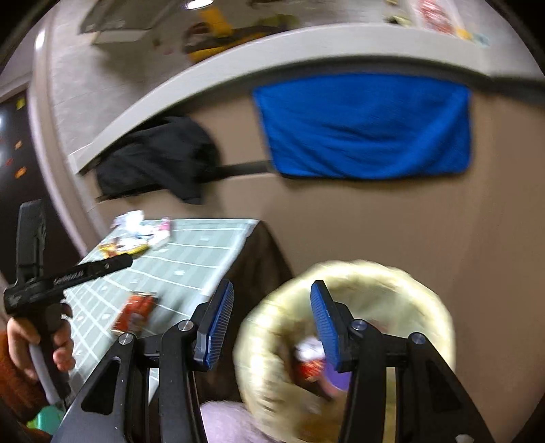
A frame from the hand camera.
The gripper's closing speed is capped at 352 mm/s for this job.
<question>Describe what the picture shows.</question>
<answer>Two dark gripper fingers point toward a pale round bin holding some items, next to a table with small objects on it, while a person's hand holds a black device at the left and blue and black cloths hang behind.</answer>
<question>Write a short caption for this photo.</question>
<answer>A robot gripper reaches over a pale round bin beside a table, with a blue cloth hanging behind.</answer>
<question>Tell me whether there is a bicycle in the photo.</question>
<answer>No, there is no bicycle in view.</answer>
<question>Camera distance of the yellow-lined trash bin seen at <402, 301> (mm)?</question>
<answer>213 millimeters from the camera.</answer>
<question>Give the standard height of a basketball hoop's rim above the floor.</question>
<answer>A standard basketball rim is 10 feet, or about 3.05 metres, above the floor.</answer>
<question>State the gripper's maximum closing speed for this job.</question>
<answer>The closing speed is capped at 352 mm/s.</answer>
